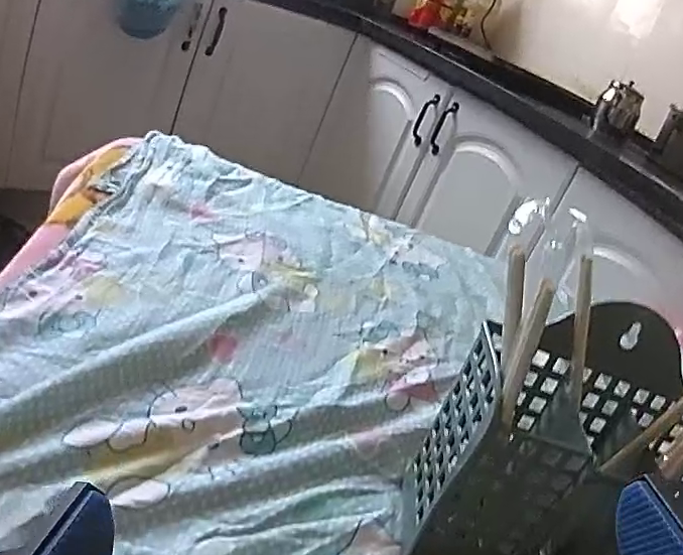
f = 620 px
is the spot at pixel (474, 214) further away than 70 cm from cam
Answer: Yes.
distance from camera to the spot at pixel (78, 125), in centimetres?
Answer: 139.3 cm.
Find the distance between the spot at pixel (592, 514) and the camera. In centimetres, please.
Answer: 30.0 cm.
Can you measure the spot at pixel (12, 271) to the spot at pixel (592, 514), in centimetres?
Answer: 41.0 cm.
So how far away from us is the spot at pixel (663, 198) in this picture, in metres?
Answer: 0.866 m.
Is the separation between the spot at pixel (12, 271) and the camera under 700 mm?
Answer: Yes.
